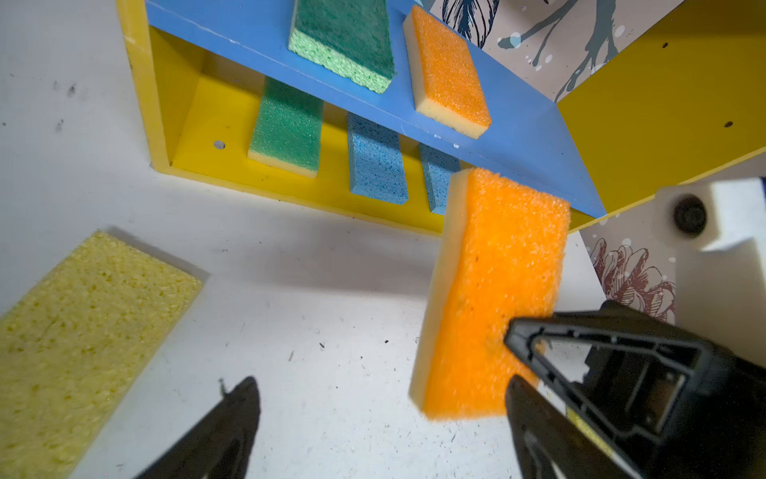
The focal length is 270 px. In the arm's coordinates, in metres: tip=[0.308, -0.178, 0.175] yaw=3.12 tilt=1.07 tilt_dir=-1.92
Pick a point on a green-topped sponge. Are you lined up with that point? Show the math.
Green-topped sponge: pixel (288, 133)
Going straight down, the gripper lands at: (274, 396)
Offset right in the picture: about -0.035 m (as if seen from straight overhead; perspective puts the point's pixel right of the landing spot)
Offset up in the picture: about 0.228 m
Picture right, in the arm's axes = (cos(yaw), sin(yaw)) = (cos(3.12), sin(3.12)) = (-1.000, 0.022)
Picture up, in the arm's axes = (-sin(yaw), cos(yaw)) = (-0.022, -1.000)
Move = offset right * picture right + offset up * picture up = -0.035 * (-1.000, 0.022) + 0.228 * (-0.022, -1.000) = (0.030, -0.229) m
New position = tip + move = (0.308, -0.178) + (0.030, -0.229) = (0.338, -0.407) m
Length of the move = sqrt(0.030^2 + (-0.229)^2) = 0.231 m
Lined up (within 0.02 m)? 0.231 >= 0.02, so no
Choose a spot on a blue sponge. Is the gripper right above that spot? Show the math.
Blue sponge: pixel (374, 159)
Going straight down, the gripper lands at: (274, 396)
Offset right in the picture: about 0.073 m
Offset up in the picture: about 0.247 m
Picture right, in the arm's axes = (cos(yaw), sin(yaw)) = (cos(3.12), sin(3.12)) = (-1.000, 0.022)
Picture up, in the arm's axes = (-sin(yaw), cos(yaw)) = (-0.022, -1.000)
Move = offset right * picture right + offset up * picture up = 0.073 * (-1.000, 0.022) + 0.247 * (-0.022, -1.000) = (-0.078, -0.245) m
New position = tip + move = (0.308, -0.178) + (-0.078, -0.245) = (0.230, -0.423) m
Length of the move = sqrt((-0.078)^2 + (-0.245)^2) = 0.257 m
Lined up (within 0.02 m)? 0.257 >= 0.02, so no
